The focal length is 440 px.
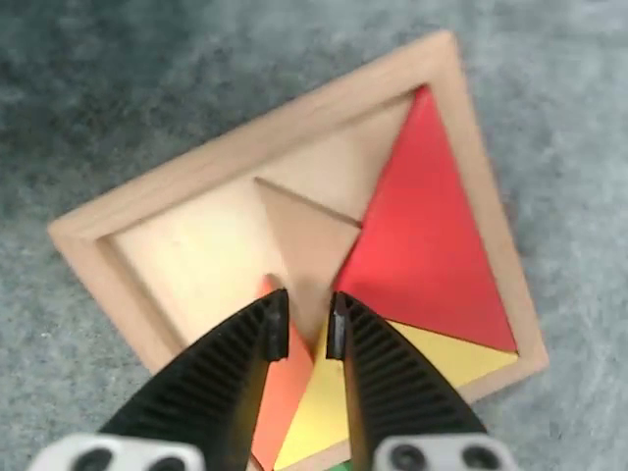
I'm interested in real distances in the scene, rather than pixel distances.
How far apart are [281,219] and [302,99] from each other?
0.035 metres

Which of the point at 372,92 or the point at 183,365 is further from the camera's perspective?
the point at 372,92

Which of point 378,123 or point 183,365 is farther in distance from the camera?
point 378,123

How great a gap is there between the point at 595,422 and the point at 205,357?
16.7 centimetres

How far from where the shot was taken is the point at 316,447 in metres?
0.153

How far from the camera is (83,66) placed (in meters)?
0.115

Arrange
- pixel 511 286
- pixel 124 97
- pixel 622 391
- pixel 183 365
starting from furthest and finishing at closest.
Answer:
pixel 622 391
pixel 511 286
pixel 124 97
pixel 183 365

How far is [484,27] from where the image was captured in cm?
12.4

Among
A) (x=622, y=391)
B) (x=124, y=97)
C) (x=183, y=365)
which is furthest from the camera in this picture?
(x=622, y=391)

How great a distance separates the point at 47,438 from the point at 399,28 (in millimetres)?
169

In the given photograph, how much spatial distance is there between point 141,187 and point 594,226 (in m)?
0.144

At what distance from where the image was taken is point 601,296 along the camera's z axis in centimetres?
15.9

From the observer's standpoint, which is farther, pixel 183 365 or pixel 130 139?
pixel 130 139

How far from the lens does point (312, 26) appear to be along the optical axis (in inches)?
4.65

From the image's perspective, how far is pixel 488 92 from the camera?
0.426ft

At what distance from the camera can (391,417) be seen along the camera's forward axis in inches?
3.24

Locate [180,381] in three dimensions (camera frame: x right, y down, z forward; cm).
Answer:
(-2.6, 3.0, 8.9)

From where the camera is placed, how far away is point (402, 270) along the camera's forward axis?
139 millimetres

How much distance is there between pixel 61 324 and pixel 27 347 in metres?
0.013

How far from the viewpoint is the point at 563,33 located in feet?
0.417

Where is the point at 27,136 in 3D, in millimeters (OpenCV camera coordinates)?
(-74, -25, 118)

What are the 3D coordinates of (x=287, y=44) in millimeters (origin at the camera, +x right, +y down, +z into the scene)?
(-6, -49, 119)

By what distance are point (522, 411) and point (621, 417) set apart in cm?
4.7
